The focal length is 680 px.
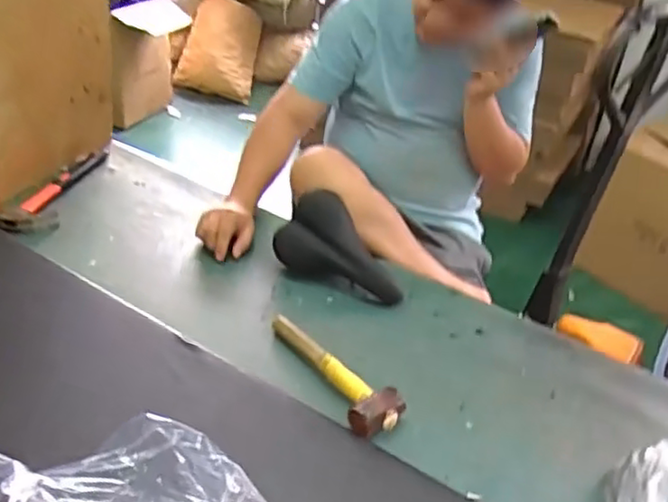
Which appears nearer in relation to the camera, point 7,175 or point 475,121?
point 7,175

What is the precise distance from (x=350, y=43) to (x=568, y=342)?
0.78 metres

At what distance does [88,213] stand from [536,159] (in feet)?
6.43

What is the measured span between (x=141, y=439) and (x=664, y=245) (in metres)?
2.41

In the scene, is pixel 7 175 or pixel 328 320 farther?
pixel 7 175

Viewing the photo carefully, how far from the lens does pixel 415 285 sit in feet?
4.12

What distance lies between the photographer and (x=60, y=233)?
51.37 inches

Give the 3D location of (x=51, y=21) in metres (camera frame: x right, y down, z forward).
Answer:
(-0.551, -0.449, 1.334)

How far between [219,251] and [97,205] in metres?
0.29

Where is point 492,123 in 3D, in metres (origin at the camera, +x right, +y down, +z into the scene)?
(0.351, -0.283, 1.513)

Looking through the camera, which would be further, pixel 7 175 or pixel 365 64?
pixel 365 64

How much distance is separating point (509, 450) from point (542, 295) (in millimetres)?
717

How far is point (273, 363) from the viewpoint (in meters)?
1.11

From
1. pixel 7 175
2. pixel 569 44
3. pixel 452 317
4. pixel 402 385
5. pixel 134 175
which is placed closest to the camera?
pixel 402 385

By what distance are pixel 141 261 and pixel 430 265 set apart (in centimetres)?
54.6

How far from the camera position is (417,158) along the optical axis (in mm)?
1533

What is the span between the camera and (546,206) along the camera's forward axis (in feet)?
9.28

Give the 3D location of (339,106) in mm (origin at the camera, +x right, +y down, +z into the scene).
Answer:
(14, -332, 1576)

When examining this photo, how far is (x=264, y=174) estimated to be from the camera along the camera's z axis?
1413mm

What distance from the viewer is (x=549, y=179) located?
2.78 meters

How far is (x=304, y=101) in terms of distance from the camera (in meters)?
1.44

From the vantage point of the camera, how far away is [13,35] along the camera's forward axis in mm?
1263

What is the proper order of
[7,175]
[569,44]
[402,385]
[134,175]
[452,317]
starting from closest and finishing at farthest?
[402,385] → [452,317] → [7,175] → [134,175] → [569,44]
